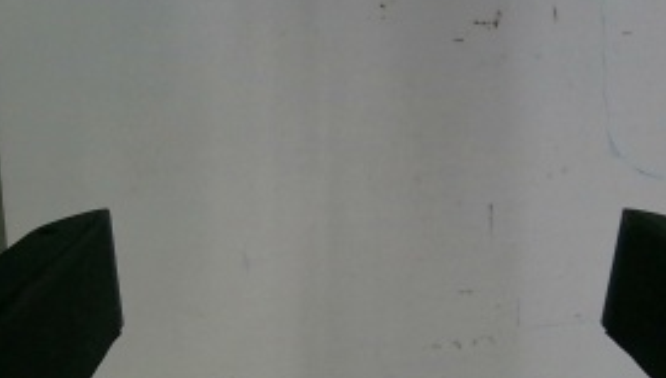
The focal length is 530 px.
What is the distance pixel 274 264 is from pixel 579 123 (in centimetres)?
17.1

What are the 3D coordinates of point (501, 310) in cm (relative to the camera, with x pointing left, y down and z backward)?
(-8.7, 6.3, -27.6)

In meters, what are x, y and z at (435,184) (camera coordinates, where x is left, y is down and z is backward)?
(-0.051, -0.002, -0.269)

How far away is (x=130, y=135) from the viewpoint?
9.89 inches

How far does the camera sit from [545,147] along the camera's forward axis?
0.274 metres

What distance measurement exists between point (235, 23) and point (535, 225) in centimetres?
18.1

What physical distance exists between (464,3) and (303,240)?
142 mm

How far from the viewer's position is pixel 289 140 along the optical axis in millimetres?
260

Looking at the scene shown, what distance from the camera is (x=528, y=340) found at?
27.9 centimetres

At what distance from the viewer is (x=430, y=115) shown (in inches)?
10.51

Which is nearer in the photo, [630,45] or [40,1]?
[40,1]

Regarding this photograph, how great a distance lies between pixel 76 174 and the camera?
25.0 cm

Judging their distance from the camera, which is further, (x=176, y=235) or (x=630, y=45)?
(x=630, y=45)

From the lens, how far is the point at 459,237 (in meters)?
0.272

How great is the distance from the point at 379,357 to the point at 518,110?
0.471 feet

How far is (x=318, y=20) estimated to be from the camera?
0.848 feet

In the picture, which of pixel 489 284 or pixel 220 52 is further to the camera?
pixel 489 284

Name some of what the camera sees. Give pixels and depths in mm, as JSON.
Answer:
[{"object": "bare white sheet", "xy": [311, 210], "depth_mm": 263}]
